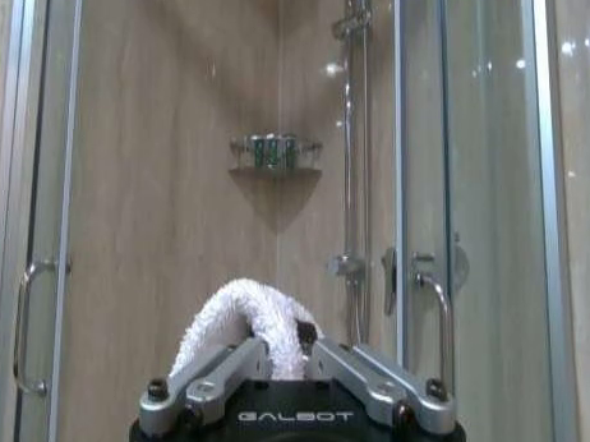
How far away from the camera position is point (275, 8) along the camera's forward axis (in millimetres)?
1582

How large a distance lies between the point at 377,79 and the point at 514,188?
459 millimetres

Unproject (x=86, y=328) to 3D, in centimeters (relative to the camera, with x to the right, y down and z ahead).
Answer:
(-56.2, 21.8, 108.1)

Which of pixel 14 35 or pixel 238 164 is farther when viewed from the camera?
pixel 238 164

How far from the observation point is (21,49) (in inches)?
38.56

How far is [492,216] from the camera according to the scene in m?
0.978

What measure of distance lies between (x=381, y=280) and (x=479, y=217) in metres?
0.299

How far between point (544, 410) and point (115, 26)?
4.218 feet

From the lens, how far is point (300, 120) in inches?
58.41

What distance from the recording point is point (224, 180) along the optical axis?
1402 mm

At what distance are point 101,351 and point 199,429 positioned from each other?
1.121m

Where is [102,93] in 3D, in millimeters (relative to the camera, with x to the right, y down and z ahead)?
(-551, -274, 1138)

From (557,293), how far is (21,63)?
4.167ft

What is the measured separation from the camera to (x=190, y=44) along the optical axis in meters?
1.339

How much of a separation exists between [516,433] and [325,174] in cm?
74.2

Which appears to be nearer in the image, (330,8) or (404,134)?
(404,134)

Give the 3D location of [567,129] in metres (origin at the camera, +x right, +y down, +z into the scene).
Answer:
(0.534, -0.136, 0.852)

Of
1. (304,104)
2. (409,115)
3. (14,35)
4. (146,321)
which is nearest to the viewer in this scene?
(409,115)

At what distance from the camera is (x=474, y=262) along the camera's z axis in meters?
0.997

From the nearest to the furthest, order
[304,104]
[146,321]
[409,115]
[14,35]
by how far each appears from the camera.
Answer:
[409,115]
[14,35]
[146,321]
[304,104]

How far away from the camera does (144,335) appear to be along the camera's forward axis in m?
1.192

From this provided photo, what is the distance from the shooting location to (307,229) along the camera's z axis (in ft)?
4.653
